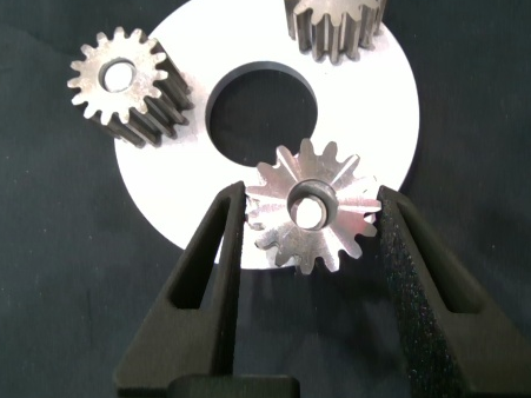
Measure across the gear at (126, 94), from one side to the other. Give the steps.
True size ≈ 3.9 cm
Opposite edges: (105, 128), (159, 44)
Size in pixels = √((159 - 105)² + (128 - 44)²) = 100 px
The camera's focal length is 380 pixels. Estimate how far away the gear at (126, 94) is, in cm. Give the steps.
Depth = focal length · true size / size in pixels = 380 · 3.9 / 100 = 14.8 cm
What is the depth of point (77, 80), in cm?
15.1
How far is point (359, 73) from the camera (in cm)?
16.9
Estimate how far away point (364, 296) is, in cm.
16.3
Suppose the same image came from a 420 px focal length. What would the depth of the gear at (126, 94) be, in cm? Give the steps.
Depth = focal length · true size / size in pixels = 420 · 3.9 / 100 = 16.4 cm
